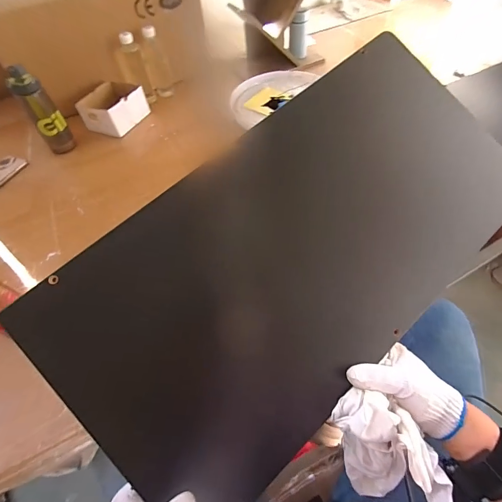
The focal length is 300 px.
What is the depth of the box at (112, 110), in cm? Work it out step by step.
Endpoints: (75, 108), (150, 108)
True size ≈ 22.1 cm
Size in pixels = 150 - 75 = 75 px
Depth = focal length × true size / size in pixels = 300 × 22.1 / 75 = 88.4 cm
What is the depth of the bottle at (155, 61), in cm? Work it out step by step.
Endpoints: (145, 25), (167, 97)
True size ≈ 23.5 cm
Size in pixels = √((167 - 145)² + (97 - 25)²) = 75 px
Depth = focal length × true size / size in pixels = 300 × 23.5 / 75 = 94.0 cm
